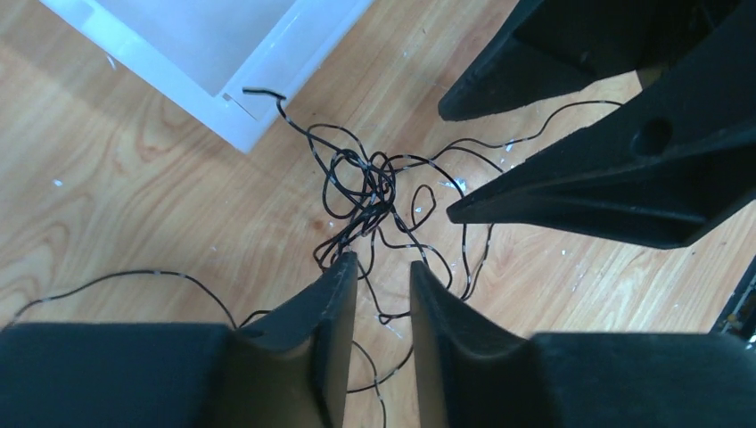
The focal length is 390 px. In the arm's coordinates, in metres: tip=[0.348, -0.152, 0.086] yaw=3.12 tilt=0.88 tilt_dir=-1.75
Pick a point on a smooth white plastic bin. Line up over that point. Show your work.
Smooth white plastic bin: pixel (206, 48)
Where the gripper would land: (361, 248)
Gap right in the picture ≈ -0.082 m
Gap up in the picture ≈ 0.102 m
Picture right, in the arm's axes = (cos(yaw), sin(yaw)) = (cos(3.12), sin(3.12)) = (-1.000, 0.022)
Picture up, in the arm's axes = (-sin(yaw), cos(yaw)) = (-0.022, -1.000)
Move = gap right × picture right + gap up × picture up = -0.082 × (-1.000, 0.022) + 0.102 × (-0.022, -1.000) = (0.080, -0.104) m
Goal = tip + move = (0.348, -0.152) + (0.080, -0.104) = (0.428, -0.256) m
Length of the move = √(0.080² + (-0.104)²) = 0.131 m
Lined up to begin with (within 0.02 m)? 0.131 ≥ 0.02, so no
